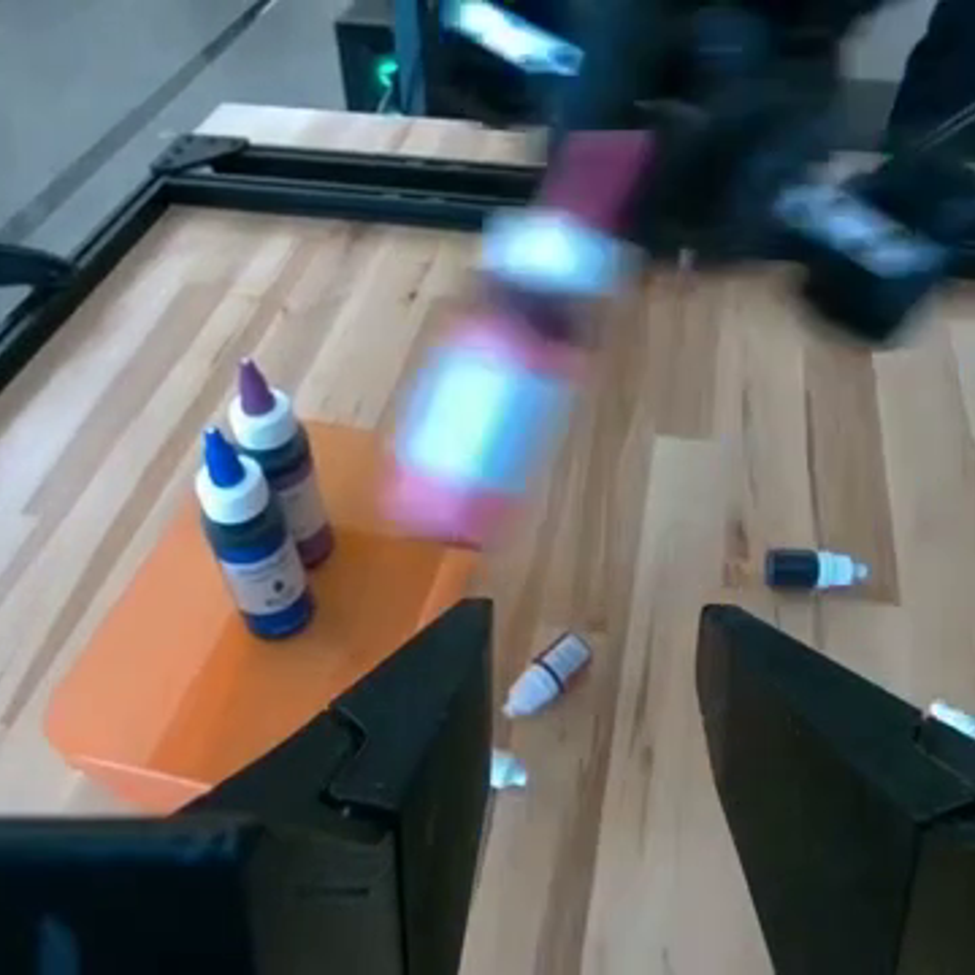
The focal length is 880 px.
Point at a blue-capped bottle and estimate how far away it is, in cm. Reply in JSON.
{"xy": [258, 556], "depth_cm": 38.2}
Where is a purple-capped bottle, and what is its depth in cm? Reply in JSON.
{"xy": [264, 421], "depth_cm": 39.1}
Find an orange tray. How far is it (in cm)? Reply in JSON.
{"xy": [185, 694], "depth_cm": 40.4}
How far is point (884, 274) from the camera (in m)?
0.261
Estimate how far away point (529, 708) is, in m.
0.389
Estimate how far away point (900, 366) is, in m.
0.575
